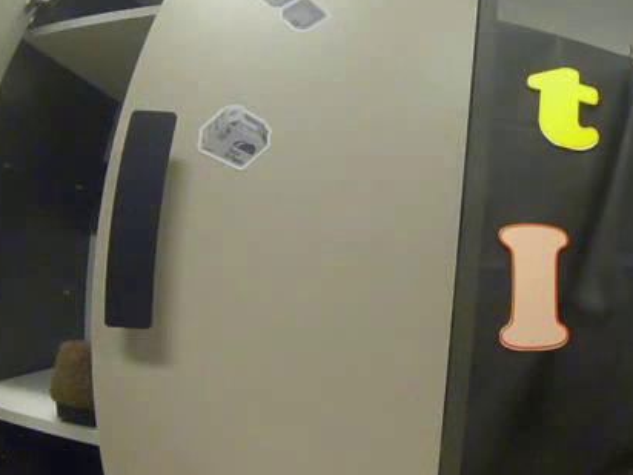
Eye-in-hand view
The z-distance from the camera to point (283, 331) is 31.4 centimeters.
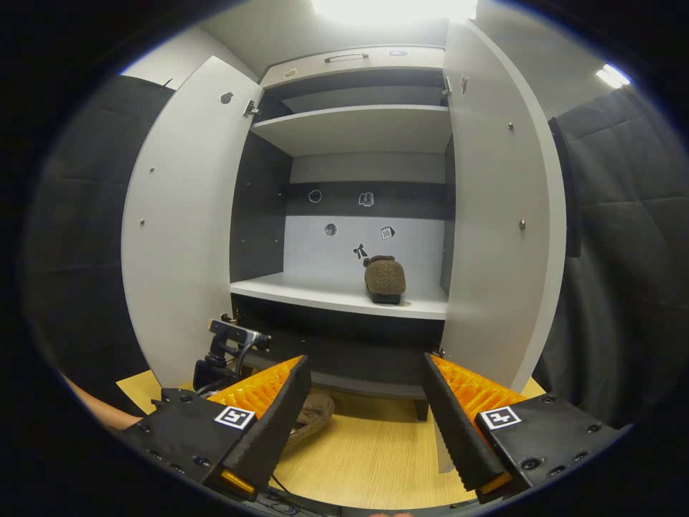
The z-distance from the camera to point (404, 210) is 62.7 centimeters.
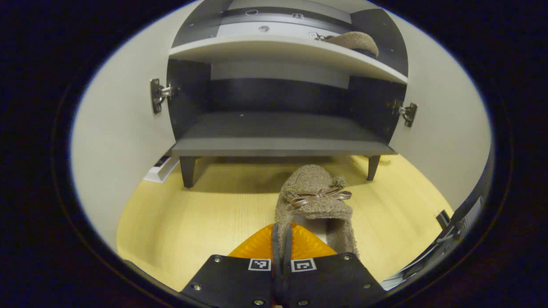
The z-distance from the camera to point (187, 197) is 19.3 centimeters.
